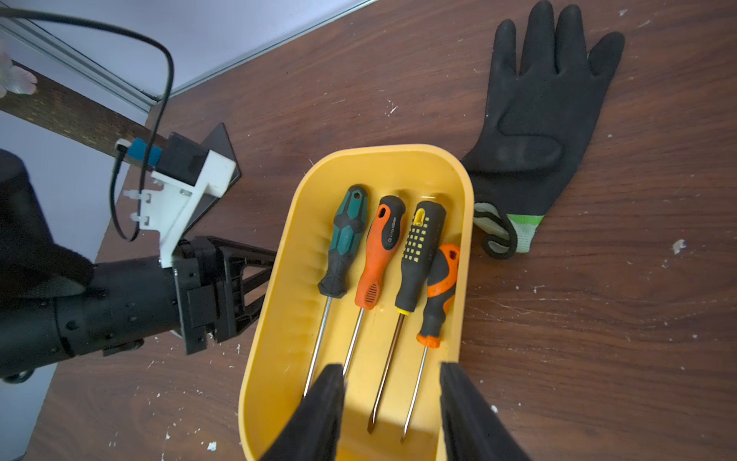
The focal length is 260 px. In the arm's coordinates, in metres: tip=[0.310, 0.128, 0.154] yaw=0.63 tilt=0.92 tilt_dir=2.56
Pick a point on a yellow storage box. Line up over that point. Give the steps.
Yellow storage box: at (415, 171)
Where the gripper would land: (458, 360)
Offset right in the image ~ -0.014 m
Offset up in the image ~ 0.142 m
Image right, in the arm's axes = (cos(yaw), sin(yaw)) = (cos(0.63), sin(0.63)) = (0.808, 0.589)
Image up, in the arm's axes = (-sin(yaw), cos(yaw)) = (-0.589, 0.808)
Move = offset right * image right + offset up * image up = -0.014 * (0.808, 0.589) + 0.142 * (-0.589, 0.808) = (-0.095, 0.106) m
New position = tip + move = (0.310, 0.128) + (-0.095, 0.106) = (0.215, 0.234) m
Distance to move = sqrt((-0.095)**2 + 0.106**2) = 0.142 m
Lined up already (within 0.02 m)? 0.142 >= 0.02, so no
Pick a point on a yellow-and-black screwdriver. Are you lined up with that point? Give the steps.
Yellow-and-black screwdriver: at (428, 221)
Where the gripper would land: (458, 360)
Offset right in the image ~ -0.009 m
Offset up in the image ~ 0.103 m
Image right, in the arm's axes = (cos(yaw), sin(yaw)) = (cos(0.63), sin(0.63)) = (0.808, 0.589)
Image up, in the arm's axes = (-sin(yaw), cos(yaw)) = (-0.589, 0.808)
Move = offset right * image right + offset up * image up = -0.009 * (0.808, 0.589) + 0.103 * (-0.589, 0.808) = (-0.068, 0.078) m
New position = tip + move = (0.310, 0.128) + (-0.068, 0.078) = (0.242, 0.206) m
Distance to move = sqrt((-0.068)**2 + 0.078**2) = 0.103 m
Lined up (within 0.02 m)? 0.103 >= 0.02, so no
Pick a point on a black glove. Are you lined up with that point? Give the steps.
Black glove: at (543, 104)
Where the gripper would land: (458, 360)
Offset right in the image ~ 0.096 m
Offset up in the image ~ 0.193 m
Image right, in the arm's axes = (cos(yaw), sin(yaw)) = (cos(0.63), sin(0.63)) = (0.808, 0.589)
Image up, in the arm's axes = (-sin(yaw), cos(yaw)) = (-0.589, 0.808)
Move = offset right * image right + offset up * image up = 0.096 * (0.808, 0.589) + 0.193 * (-0.589, 0.808) = (-0.036, 0.212) m
New position = tip + move = (0.310, 0.128) + (-0.036, 0.212) = (0.274, 0.340) m
Distance to move = sqrt((-0.036)**2 + 0.212**2) = 0.215 m
Lined up (within 0.02 m)? 0.215 >= 0.02, so no
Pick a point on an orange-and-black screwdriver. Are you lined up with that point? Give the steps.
Orange-and-black screwdriver: at (443, 271)
Where the gripper would land: (458, 360)
Offset right in the image ~ -0.001 m
Offset up in the image ~ 0.063 m
Image right, in the arm's axes = (cos(yaw), sin(yaw)) = (cos(0.63), sin(0.63)) = (0.808, 0.589)
Image up, in the arm's axes = (-sin(yaw), cos(yaw)) = (-0.589, 0.808)
Move = offset right * image right + offset up * image up = -0.001 * (0.808, 0.589) + 0.063 * (-0.589, 0.808) = (-0.038, 0.050) m
New position = tip + move = (0.310, 0.128) + (-0.038, 0.050) = (0.272, 0.178) m
Distance to move = sqrt((-0.038)**2 + 0.050**2) = 0.063 m
Lined up (within 0.02 m)? 0.063 >= 0.02, so no
